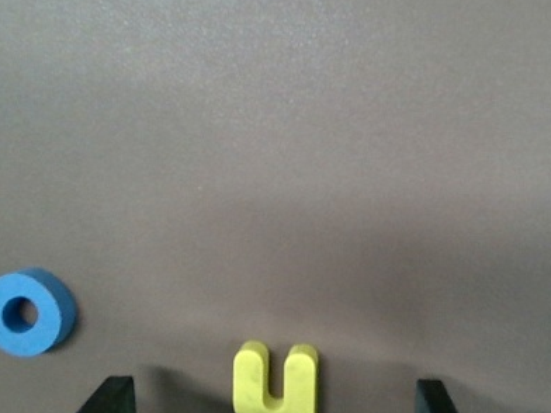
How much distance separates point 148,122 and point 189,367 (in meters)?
0.072

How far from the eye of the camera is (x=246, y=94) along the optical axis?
0.493 feet

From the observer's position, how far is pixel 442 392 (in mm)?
137

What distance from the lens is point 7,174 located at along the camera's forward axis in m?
0.165

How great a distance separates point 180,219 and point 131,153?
23 millimetres

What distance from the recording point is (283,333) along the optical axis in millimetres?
157

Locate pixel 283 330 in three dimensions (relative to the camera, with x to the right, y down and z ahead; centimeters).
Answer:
(0.2, 3.6, 15.7)

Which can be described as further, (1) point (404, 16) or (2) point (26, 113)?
(2) point (26, 113)

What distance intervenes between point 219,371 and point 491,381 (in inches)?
3.07

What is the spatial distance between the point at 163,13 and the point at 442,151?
8.5 centimetres

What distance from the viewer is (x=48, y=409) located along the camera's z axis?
173 mm

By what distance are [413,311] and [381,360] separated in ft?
0.056

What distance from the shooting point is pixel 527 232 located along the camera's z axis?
142 mm

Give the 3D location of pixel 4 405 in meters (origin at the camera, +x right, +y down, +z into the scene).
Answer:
(-0.084, 0.062, 0.176)

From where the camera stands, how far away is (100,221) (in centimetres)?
16.2

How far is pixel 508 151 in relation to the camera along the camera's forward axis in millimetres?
140

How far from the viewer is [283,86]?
0.148 metres

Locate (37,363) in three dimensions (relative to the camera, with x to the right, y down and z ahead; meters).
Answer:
(-0.073, 0.048, 0.172)

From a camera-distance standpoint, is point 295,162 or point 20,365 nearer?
point 295,162

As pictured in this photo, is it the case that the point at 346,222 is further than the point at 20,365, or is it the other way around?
the point at 20,365

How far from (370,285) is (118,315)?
7.5 cm
